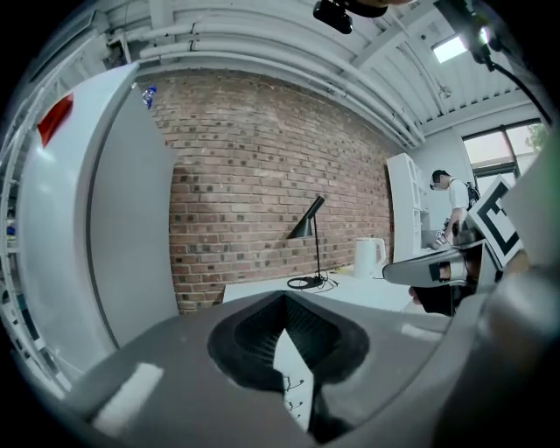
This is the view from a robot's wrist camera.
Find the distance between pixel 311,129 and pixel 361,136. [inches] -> 29.1
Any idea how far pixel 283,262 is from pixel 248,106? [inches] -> 45.9
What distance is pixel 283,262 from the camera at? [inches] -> 33.1
